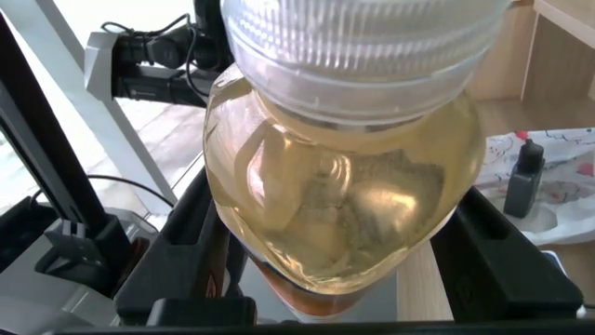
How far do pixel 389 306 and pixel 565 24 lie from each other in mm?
635

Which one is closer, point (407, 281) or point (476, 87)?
point (407, 281)

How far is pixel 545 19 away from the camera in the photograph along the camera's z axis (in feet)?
2.322

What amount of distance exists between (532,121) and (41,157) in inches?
39.09

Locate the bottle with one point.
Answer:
[344, 186]

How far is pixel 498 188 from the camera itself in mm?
592

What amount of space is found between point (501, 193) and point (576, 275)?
0.592 ft

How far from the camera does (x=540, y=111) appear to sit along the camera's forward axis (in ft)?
2.643

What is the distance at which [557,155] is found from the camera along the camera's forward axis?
540mm

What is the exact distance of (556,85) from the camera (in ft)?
2.505

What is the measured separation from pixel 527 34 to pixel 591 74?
0.577 feet

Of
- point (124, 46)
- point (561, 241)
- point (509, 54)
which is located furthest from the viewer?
point (509, 54)

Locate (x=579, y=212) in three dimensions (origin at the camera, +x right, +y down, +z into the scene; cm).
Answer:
(47.5, 7.7, 50.3)

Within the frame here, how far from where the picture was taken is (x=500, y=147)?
1.919ft

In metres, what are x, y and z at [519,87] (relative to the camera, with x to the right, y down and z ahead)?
(0.604, -0.215, 0.814)

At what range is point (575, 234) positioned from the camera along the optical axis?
425 millimetres

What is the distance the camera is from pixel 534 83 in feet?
2.555

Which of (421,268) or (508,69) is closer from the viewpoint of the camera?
(421,268)
